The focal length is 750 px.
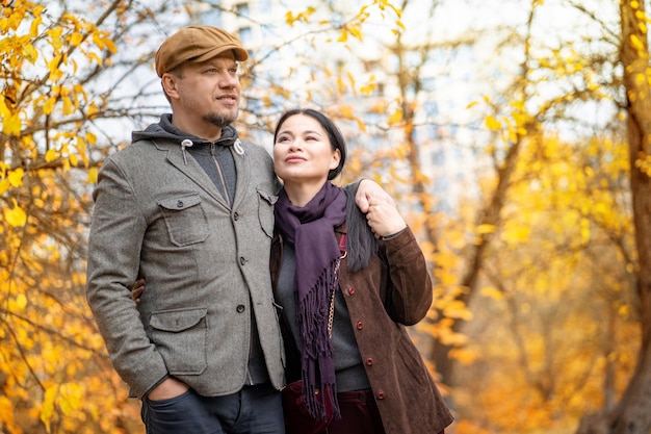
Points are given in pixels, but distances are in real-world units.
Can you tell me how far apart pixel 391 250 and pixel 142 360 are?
0.91m

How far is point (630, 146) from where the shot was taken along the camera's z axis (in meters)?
6.19

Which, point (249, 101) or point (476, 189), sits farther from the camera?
point (476, 189)

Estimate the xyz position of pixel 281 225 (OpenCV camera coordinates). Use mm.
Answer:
(-161, 30, 2711)

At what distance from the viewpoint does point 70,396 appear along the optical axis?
3.26 m

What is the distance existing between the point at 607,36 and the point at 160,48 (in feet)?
12.9

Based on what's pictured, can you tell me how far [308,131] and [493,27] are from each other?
6.01m

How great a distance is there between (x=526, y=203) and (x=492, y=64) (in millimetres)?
2104

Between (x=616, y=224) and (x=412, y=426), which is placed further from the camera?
(x=616, y=224)

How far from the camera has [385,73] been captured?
30.2 feet

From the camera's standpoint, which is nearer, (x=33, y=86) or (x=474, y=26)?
(x=33, y=86)

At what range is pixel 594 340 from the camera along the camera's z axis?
14320 millimetres

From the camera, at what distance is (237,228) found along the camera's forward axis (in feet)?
8.15

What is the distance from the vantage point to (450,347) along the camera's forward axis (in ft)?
32.1

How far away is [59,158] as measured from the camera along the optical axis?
3.69 meters

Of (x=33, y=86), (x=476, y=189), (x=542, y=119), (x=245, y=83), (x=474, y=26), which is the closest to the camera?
(x=33, y=86)

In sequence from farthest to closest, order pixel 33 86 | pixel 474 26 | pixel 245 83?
pixel 474 26 > pixel 245 83 > pixel 33 86

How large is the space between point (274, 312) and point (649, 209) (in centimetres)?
470

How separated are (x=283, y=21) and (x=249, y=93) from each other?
84cm

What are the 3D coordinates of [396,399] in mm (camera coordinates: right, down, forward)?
(247, 631, 2588)

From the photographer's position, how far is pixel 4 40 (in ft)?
8.80

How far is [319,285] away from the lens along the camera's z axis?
2574mm

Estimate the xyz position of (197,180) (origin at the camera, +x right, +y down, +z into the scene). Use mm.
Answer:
(-428, -121, 2488)
